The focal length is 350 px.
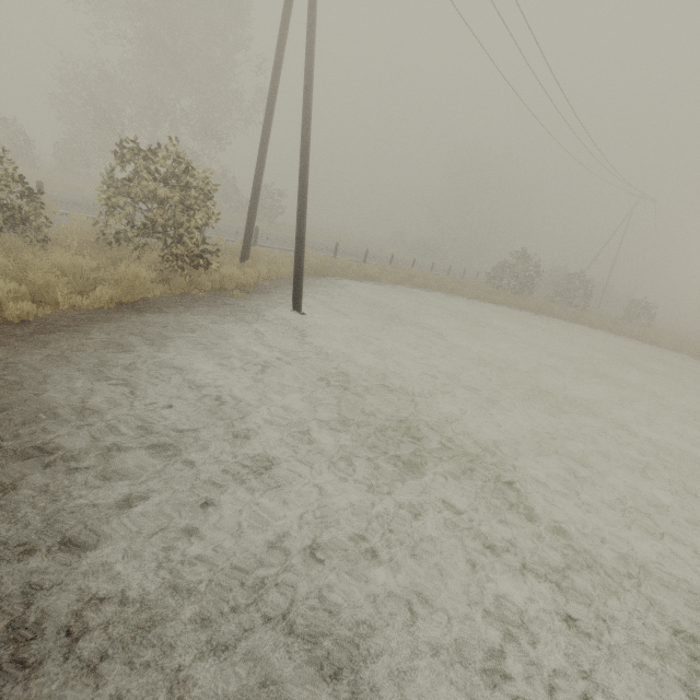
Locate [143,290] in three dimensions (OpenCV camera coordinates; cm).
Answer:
(-422, -122, 717)

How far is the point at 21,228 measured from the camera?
7.66 m

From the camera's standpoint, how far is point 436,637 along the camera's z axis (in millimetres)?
2693

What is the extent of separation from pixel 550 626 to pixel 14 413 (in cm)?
546

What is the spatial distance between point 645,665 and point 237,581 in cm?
348

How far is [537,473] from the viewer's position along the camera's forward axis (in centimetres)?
533

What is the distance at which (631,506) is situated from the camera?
5.16m

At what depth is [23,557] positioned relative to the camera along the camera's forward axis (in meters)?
2.41

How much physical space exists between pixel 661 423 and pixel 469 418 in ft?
21.5

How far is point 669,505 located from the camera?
5480 millimetres

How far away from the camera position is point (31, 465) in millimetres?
3066

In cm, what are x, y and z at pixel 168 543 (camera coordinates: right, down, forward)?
(-144, 154, 278)

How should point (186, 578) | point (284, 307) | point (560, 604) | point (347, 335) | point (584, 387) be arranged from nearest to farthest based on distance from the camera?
point (186, 578)
point (560, 604)
point (347, 335)
point (284, 307)
point (584, 387)

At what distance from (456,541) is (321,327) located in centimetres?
616

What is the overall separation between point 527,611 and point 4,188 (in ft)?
35.8

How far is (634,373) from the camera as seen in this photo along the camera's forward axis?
1427 cm

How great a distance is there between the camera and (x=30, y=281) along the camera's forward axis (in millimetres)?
6027

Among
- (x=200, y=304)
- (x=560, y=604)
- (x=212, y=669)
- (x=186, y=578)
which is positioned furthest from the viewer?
(x=200, y=304)

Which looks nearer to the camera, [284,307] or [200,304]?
[200,304]

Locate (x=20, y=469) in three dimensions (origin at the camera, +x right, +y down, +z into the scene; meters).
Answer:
(-2.83, 1.03, 3.00)

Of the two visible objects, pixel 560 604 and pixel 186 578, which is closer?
pixel 186 578

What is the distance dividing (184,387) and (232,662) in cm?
337

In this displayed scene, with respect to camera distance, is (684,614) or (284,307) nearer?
(684,614)
